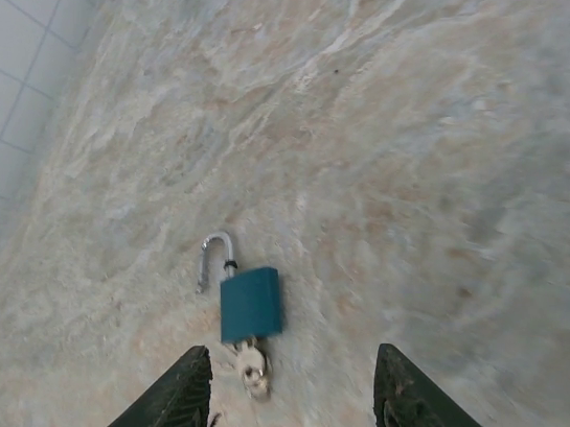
[request] What is the distance between the camera and the key near (250, 366)? In centimeters, please. Digits only.
[reply] 20.7
[request] how far the open-shackled padlock near (250, 304) from gripper fingers
In centimeters, please. Digits only.
[reply] 11.8
[request] Which way must you shift to be aligned with the key near (250, 366): left or right?
[reply] left
